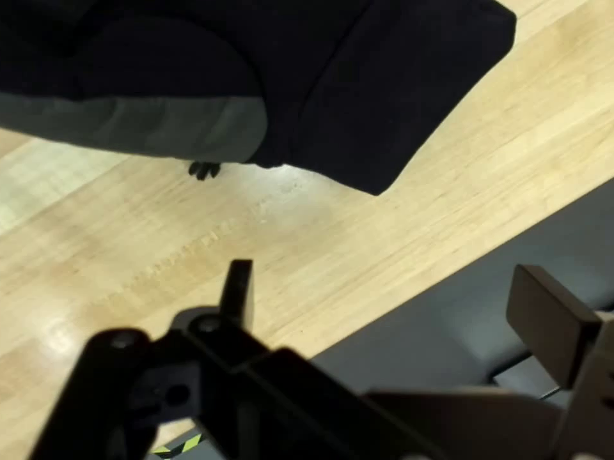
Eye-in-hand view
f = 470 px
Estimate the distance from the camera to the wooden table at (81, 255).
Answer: 22.3 cm
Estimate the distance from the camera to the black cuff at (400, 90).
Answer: 18.6 cm
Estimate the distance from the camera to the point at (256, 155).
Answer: 18.9 cm
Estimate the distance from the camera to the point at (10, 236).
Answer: 20.7 cm
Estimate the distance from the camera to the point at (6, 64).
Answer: 11.6 cm
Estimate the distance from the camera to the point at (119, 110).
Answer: 13.8 cm
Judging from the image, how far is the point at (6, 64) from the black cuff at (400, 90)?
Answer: 13.3 cm
